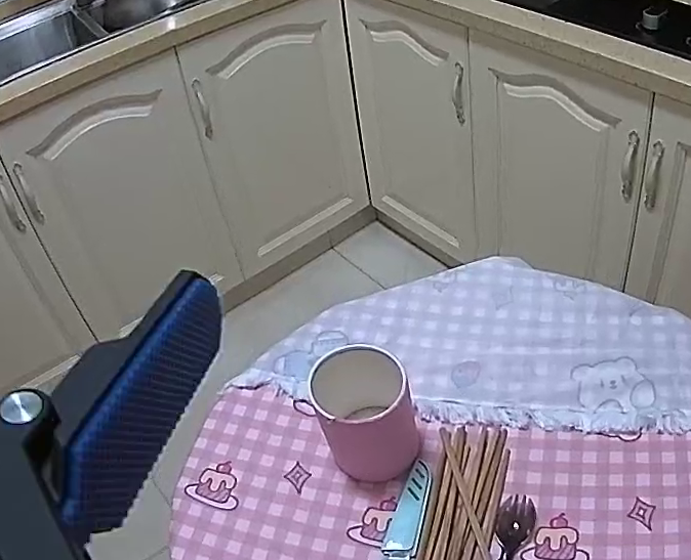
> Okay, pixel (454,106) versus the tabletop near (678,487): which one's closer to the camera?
the tabletop near (678,487)
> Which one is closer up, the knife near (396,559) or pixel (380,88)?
the knife near (396,559)
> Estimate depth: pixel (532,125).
1.12 m
